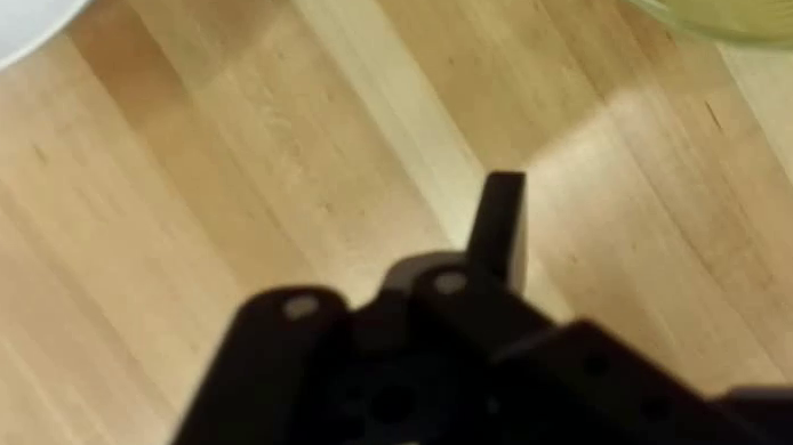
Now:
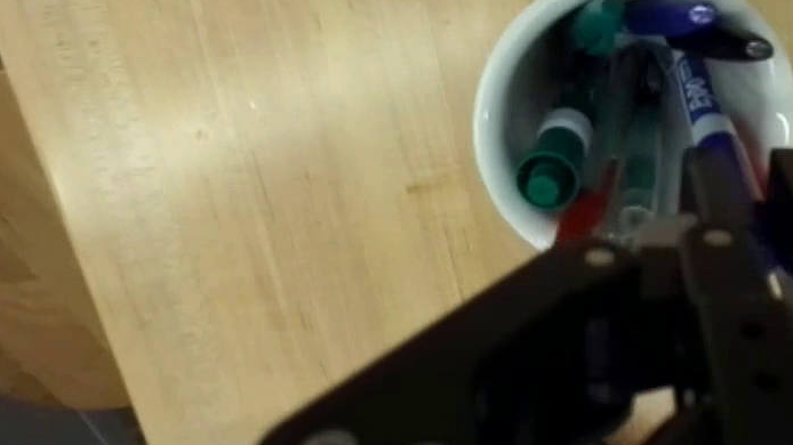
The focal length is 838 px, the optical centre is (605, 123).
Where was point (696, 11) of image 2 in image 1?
out of view
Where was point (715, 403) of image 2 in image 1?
on the gripper
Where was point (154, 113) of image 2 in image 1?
out of view
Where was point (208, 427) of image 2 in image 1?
out of view
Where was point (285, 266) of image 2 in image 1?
out of view
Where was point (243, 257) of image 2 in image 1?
out of view
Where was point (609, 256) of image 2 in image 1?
on the gripper
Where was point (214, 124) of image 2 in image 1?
out of view
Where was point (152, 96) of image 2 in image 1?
out of view
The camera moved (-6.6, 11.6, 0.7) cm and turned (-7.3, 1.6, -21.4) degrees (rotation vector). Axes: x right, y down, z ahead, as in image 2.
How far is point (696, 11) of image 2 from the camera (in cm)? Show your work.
Same point in image 1: out of view, so can't triangulate
Depth ≈ 21.8 cm
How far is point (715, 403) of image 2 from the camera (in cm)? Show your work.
Same point in image 1: it moves with the camera, so can't triangulate
Depth ≈ 8.9 cm
